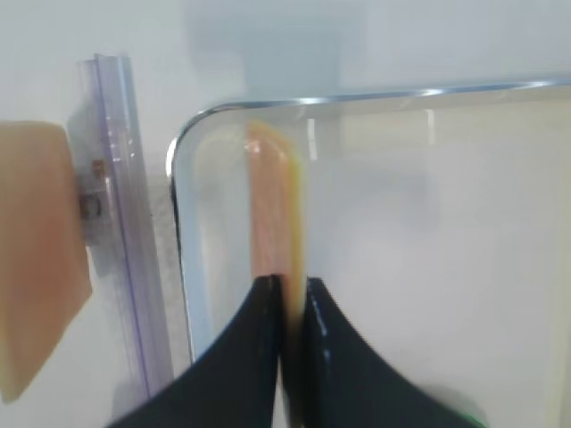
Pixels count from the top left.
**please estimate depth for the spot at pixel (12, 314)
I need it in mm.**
134 mm

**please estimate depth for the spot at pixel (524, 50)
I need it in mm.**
229 mm

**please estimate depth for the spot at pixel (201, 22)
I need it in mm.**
201 mm

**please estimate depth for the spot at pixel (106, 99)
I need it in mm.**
203 mm

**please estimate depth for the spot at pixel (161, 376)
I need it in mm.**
245 mm

